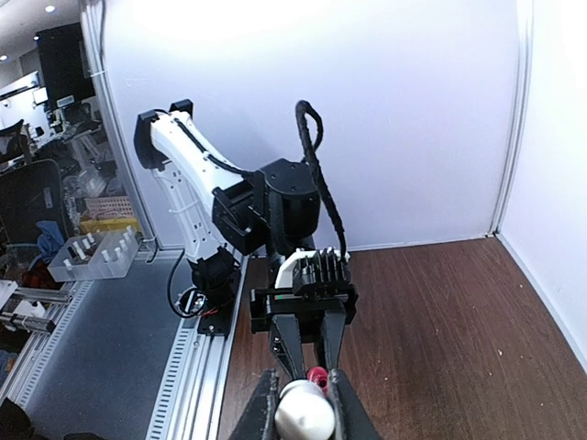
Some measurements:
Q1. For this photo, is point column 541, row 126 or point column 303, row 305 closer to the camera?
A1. point column 303, row 305

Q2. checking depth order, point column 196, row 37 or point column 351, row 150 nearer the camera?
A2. point column 196, row 37

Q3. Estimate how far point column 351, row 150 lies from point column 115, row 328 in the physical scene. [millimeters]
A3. 701

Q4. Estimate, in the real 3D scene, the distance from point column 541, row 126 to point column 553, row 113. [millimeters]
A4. 55

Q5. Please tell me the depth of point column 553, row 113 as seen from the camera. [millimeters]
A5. 512

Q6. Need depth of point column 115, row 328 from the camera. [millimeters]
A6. 613

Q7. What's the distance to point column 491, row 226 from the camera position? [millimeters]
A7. 818

